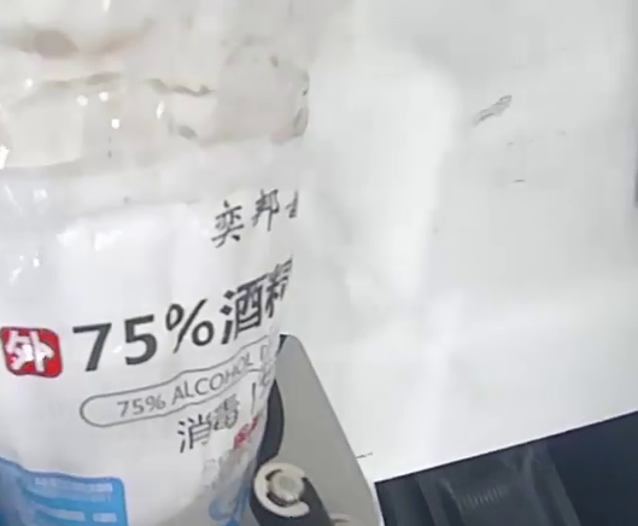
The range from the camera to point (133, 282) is 66 mm.
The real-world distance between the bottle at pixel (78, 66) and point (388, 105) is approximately 153 mm.
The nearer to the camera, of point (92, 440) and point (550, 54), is point (92, 440).
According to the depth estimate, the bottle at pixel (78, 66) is 62 mm from the camera.
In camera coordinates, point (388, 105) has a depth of 205 mm.
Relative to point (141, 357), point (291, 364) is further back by 51 mm.
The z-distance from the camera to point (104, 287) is 65 mm.
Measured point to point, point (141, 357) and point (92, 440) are 16 mm apart.
